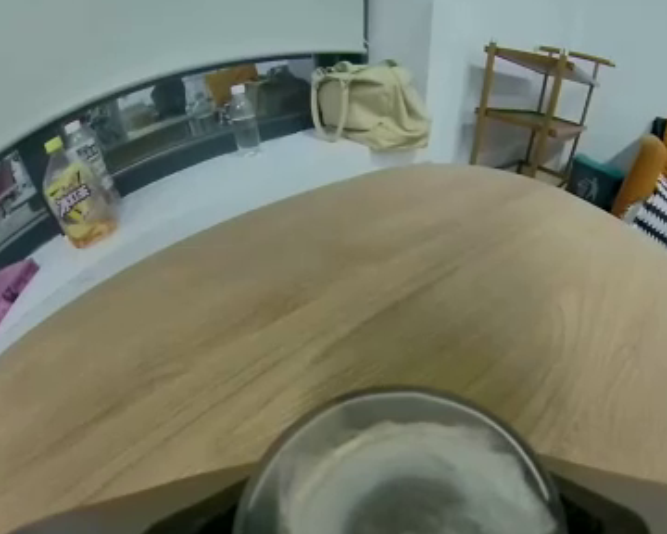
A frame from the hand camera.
Q1. The beige bag and point (465, 112): which one is nearer to the camera? (Use "n/a" if it's out of view.)
A1. The beige bag is closer.

Q2. How much distance separates the camera from point (171, 249) (millimetres)? Roughly is fine.
A2. The camera is 274 mm from point (171, 249).

Q3. What depth would a depth sensor at the camera report for point (395, 256) (millimetres)? Roughly is fine.
A3. The camera is 221 mm from point (395, 256).

Q4. Are the camera and the long white ledge located at (175, 217) less than 250 mm apart? Answer yes or no. (Use "n/a" if it's out of view.)
A4. no

